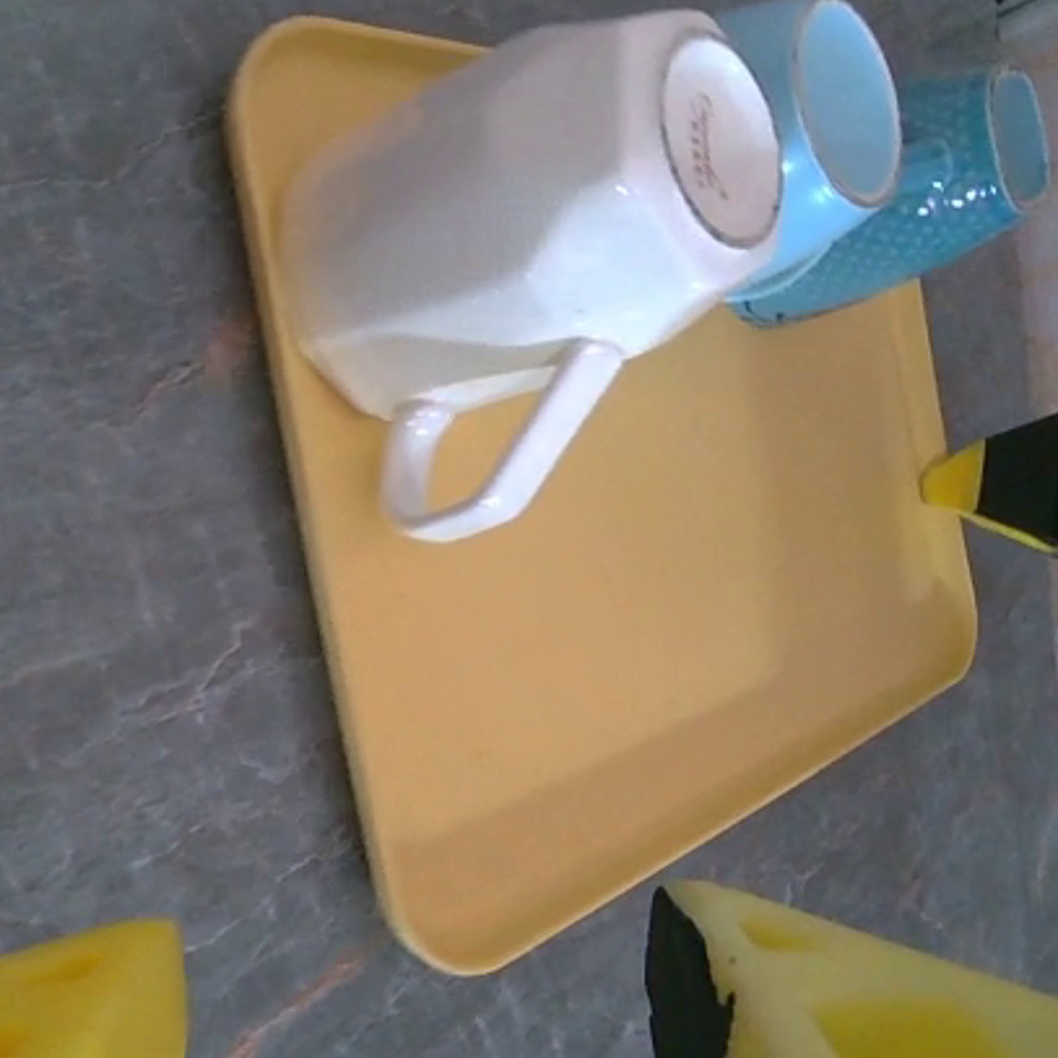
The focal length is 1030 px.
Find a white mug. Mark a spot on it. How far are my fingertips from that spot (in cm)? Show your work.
Where the fingertips would meet: pixel (413, 939), depth ≈ 9.4 cm
White mug: pixel (492, 235), depth ≈ 21.8 cm
Forward = object depth − fingertip depth = 21.8 − 9.4 = 12.4 cm
Right of the fingertips ≈ 1.8 cm
Down from the fingertips ≈ -10.4 cm
Total distance = √(forward² + right² + down²) = √(12.4² + 1.8² + (-10.4)²) = 16.3 cm
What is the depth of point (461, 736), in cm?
30.4
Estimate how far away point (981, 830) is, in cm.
52.8
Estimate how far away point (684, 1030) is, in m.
0.082
